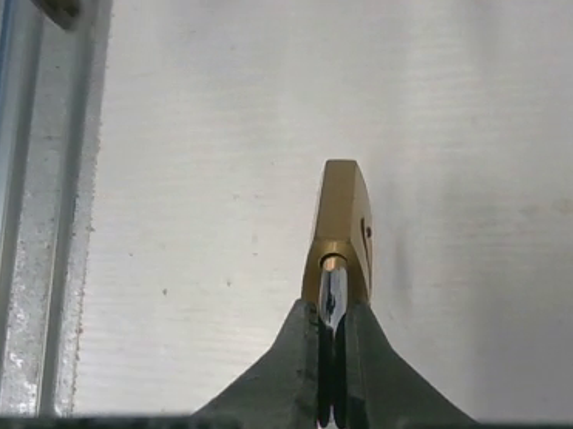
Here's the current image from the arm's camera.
Q1. Measure how far pixel (363, 20) and pixel (235, 301) are from each other. (in cm)
A1. 12.9

Q2. Measure how far pixel (334, 144) and pixel (17, 401) are from each other. (in cm)
A2. 18.3

Q3. Measure how far pixel (135, 212) and pixel (277, 53) are from each other. (in cm)
A3. 9.3

Q4. How far away does pixel (235, 301) sit from the point where this was shot in cm?
A4. 24.9

Q5. Give the depth of pixel (277, 53) relative to the camera. (in cm)
A5. 26.4

Q6. Depth to pixel (135, 212), please. (in cm)
A6. 27.1

